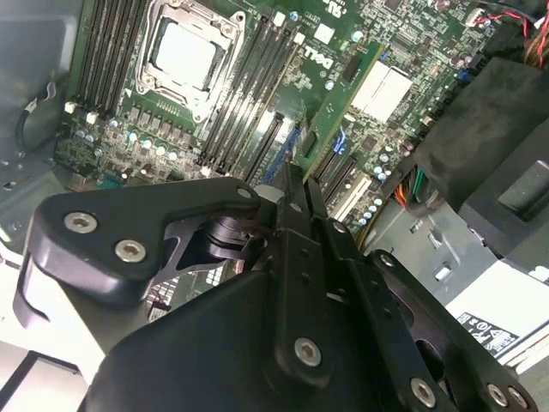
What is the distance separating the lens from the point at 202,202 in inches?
4.00

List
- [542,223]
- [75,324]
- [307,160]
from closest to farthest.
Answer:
[75,324]
[307,160]
[542,223]

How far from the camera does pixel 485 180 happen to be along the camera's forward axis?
21.3cm

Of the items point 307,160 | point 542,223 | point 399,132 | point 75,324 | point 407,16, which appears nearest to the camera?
point 75,324

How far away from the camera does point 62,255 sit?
68 millimetres

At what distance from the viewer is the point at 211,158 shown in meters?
0.335

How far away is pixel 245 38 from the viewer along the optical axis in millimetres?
282

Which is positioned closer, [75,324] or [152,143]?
[75,324]

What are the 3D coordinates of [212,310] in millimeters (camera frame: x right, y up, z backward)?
(-13, -23, -73)

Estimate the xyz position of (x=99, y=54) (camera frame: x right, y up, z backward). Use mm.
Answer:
(-151, 130, -293)

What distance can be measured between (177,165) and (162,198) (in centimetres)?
26.3

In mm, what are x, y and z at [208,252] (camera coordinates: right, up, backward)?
(-21, -16, -112)

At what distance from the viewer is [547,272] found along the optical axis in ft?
0.685

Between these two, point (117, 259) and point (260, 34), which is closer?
point (117, 259)

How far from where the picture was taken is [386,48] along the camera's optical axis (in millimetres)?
282

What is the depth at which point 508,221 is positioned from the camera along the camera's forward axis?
0.660ft

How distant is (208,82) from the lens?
0.299 meters

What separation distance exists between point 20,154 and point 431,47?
0.359 m

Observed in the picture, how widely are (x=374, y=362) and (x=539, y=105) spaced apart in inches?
8.20

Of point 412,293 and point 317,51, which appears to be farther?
point 317,51

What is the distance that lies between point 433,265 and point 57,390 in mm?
2025

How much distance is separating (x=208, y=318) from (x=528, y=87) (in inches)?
9.70

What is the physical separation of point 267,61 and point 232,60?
0.096ft
